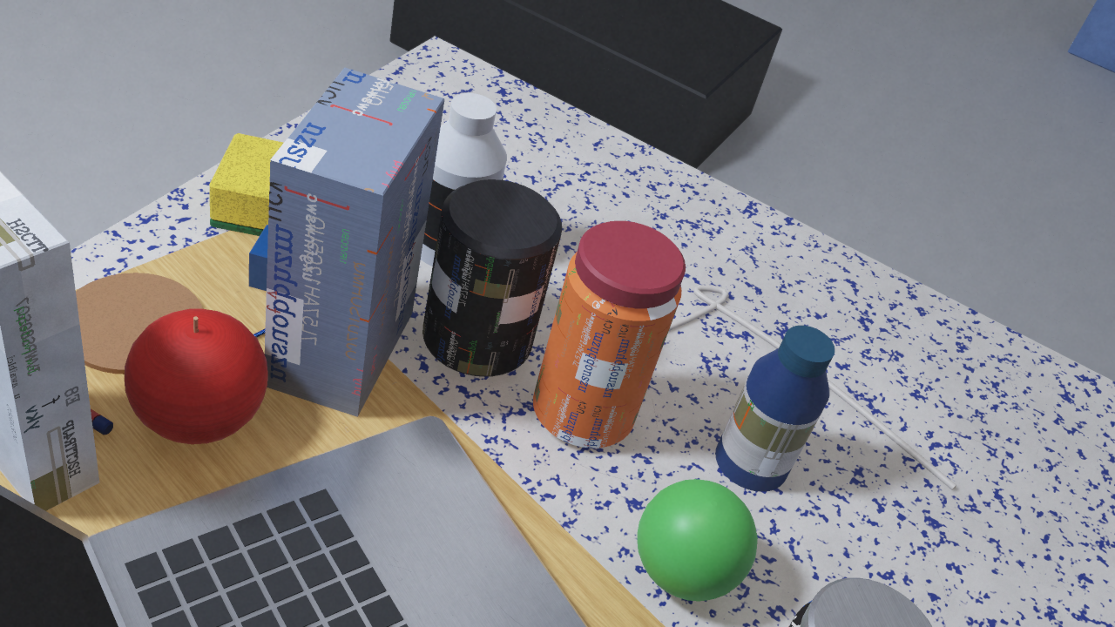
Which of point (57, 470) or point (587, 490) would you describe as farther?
point (587, 490)

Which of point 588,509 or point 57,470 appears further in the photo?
point 588,509

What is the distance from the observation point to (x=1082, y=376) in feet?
2.82

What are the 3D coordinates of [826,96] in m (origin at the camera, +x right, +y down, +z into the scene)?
(0.577, -0.467, 2.434)

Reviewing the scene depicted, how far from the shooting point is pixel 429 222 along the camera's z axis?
0.78 metres

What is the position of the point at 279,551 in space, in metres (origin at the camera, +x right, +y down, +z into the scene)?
(-0.147, 0.126, 0.598)

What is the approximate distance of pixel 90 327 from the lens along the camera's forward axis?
696 mm

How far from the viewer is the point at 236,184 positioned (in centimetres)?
76.8

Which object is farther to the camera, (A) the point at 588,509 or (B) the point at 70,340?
(A) the point at 588,509

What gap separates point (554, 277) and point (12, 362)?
0.39 meters

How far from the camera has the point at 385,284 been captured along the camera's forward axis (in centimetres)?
64.8

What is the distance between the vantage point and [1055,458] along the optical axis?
787 mm

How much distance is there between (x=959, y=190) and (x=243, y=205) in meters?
1.81

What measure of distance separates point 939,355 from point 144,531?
0.57 metres

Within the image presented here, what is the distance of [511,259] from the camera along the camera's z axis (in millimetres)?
663

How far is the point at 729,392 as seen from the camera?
771 mm

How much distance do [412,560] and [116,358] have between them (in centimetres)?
22.7
